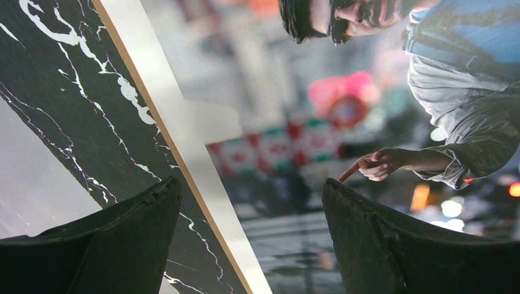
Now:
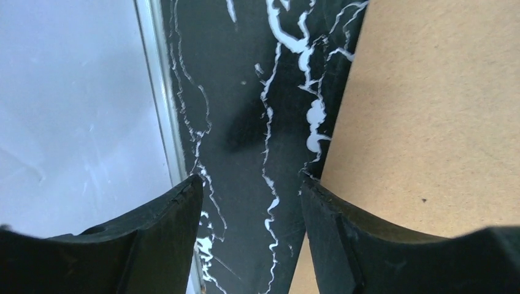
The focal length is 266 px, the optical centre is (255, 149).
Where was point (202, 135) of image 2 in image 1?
[70, 149]
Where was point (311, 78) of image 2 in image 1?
[101, 60]
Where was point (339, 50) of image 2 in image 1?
[100, 27]
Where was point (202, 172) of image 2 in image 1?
[95, 182]
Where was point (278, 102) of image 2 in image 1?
[96, 94]
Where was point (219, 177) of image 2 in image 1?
[109, 181]
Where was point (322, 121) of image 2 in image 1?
[136, 94]
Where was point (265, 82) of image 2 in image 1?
[76, 81]
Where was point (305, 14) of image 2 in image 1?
[56, 9]
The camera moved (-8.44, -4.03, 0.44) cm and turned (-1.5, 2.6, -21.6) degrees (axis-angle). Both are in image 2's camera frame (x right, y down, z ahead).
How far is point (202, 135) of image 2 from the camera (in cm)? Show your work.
In image 1: (70, 149)
Lens distortion: small
Without the rotation = (70, 149) rotated by (1.5, -2.6, 21.6) degrees = (66, 69)
Shift in x = 66 − 202 = -136 px
Pixels from centre = 66 − 255 = -189 px
Depth = (focal length × move right − pixels from centre × move ahead) / shift = (266 × (-8.44) − (-189) × 0.44) / (-136) = (-2245.04 − (-83.16)) / (-136) = -2161.88 / (-136) = 15.9 cm
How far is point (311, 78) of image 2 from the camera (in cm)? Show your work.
In image 1: (101, 60)
Lens distortion: small
Without the rotation = (101, 60) rotated by (1.5, -2.6, 21.6) degrees = (130, -5)
Shift in x = 130 − 311 = -181 px
Pixels from centre = 130 − 255 = -125 px
Depth = (focal length × move right − pixels from centre × move ahead) / shift = (266 × (-8.44) − (-125) × 0.44) / (-181) = (-2245.04 − (-55)) / (-181) = -2190.04 / (-181) = 12.1 cm
